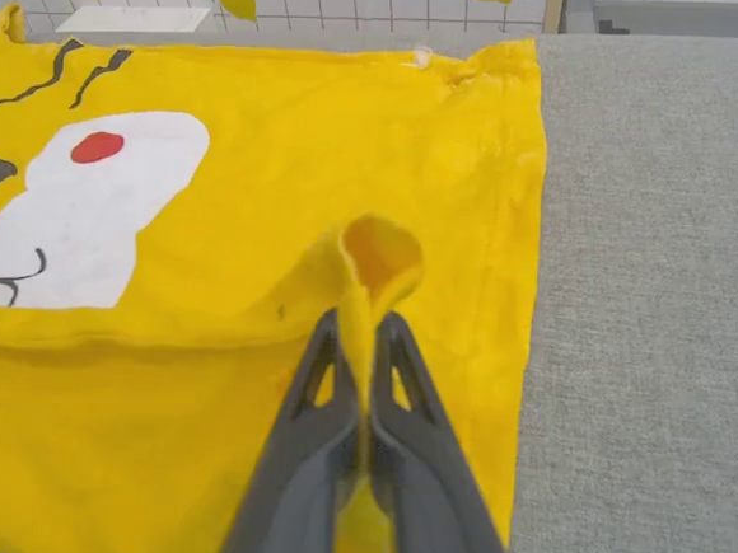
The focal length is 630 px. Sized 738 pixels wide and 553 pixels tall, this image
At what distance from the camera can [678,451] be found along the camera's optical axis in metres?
0.176

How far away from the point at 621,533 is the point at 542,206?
12.1 centimetres

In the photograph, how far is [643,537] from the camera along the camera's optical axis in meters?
0.162

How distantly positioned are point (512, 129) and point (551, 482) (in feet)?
0.511

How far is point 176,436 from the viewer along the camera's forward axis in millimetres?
168

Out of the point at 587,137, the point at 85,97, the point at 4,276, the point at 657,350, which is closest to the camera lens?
the point at 657,350

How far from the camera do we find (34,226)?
9.63 inches

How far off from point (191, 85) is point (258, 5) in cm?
63.1

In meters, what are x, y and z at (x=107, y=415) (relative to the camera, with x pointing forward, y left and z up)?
(0.177, 0.075, -0.040)

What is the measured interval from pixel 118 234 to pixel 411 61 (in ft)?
0.535

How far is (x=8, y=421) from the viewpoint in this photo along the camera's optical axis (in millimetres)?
179

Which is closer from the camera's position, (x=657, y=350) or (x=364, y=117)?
(x=657, y=350)

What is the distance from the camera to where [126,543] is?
0.515 ft

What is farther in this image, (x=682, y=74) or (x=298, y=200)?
(x=682, y=74)

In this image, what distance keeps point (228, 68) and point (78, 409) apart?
200mm

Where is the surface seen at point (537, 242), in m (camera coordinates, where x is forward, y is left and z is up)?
(0.223, -0.059, 0.012)

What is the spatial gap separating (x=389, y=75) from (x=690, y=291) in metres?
0.168

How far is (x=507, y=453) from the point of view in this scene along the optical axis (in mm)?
173

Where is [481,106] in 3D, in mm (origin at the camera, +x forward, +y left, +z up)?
(283, -50, 76)

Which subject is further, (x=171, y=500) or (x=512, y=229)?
(x=512, y=229)

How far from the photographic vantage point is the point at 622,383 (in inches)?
7.49

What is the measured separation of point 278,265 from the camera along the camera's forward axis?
22.4 centimetres

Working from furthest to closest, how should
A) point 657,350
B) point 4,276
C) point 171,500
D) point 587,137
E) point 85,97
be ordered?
1. point 85,97
2. point 587,137
3. point 4,276
4. point 657,350
5. point 171,500
